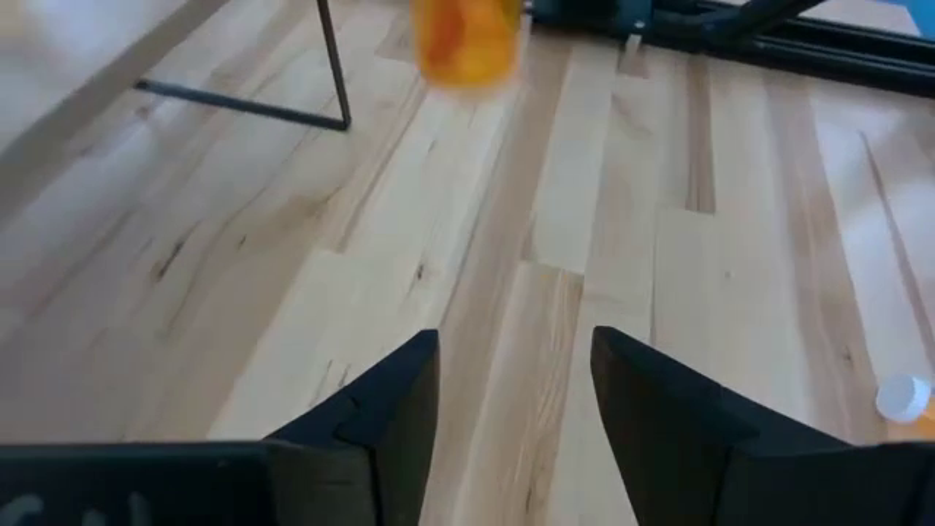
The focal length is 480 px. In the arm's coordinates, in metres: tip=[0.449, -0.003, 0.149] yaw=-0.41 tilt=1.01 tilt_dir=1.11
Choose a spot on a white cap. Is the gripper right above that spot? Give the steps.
White cap: at (903, 393)
Spot straight below the gripper: (469, 496)
Gap right in the picture ≈ 0.234 m
Gap up in the picture ≈ 0.049 m
Picture right, in the arm's axes = (cos(yaw), sin(yaw)) = (cos(-0.41), sin(-0.41)) = (0.917, -0.399)
Picture up, in the arm's axes = (-sin(yaw), cos(yaw)) = (0.399, 0.917)
Move = gap right × picture right + gap up × picture up = 0.234 × (0.917, -0.399) + 0.049 × (0.399, 0.917) = (0.234, -0.048) m
New position = tip + move = (0.449, -0.003) + (0.234, -0.048) = (0.683, -0.051) m
Length of the move = √(0.234² + (-0.048)²) = 0.239 m
Lined up (within 0.02 m)? 0.239 ≥ 0.02, so no
